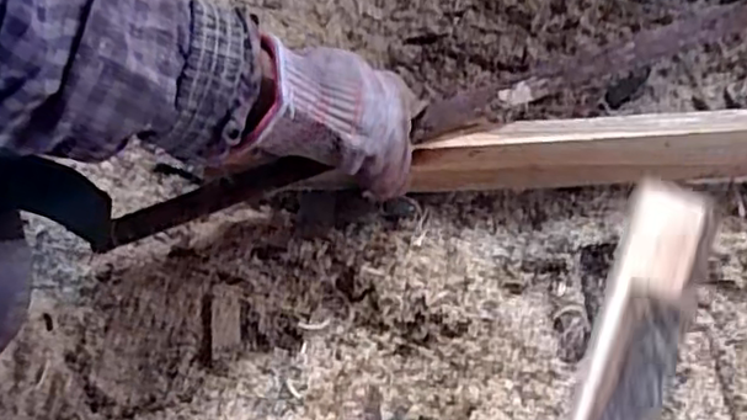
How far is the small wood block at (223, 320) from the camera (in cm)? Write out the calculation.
Edges: (225, 285), (225, 362)
Real span ≈ 4.4 cm
Span in the image = 362 − 285 = 77 px
Focal length ≈ 770 px
Distance from the camera = focal length × real span / span in the image = 770 × 4.4 / 77 = 44.0 cm
